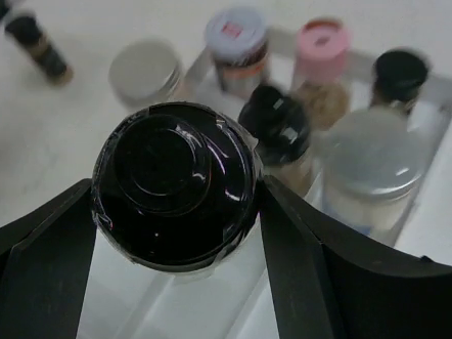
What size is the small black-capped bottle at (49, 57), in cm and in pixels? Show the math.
True size: about 10.7 cm
Edge pixels: (14, 18), (69, 80)
Size in pixels = sqrt((69 - 14)^2 + (80 - 18)^2) = 83 px
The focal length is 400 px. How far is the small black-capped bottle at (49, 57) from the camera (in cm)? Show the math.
Depth = focal length * true size / size in pixels = 400 * 10.7 / 83 = 51.6 cm
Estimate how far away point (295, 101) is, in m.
0.313
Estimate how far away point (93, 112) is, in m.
0.518
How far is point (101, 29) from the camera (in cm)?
60.1
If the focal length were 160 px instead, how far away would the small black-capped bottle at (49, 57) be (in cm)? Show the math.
Depth = focal length * true size / size in pixels = 160 * 10.7 / 83 = 20.6 cm
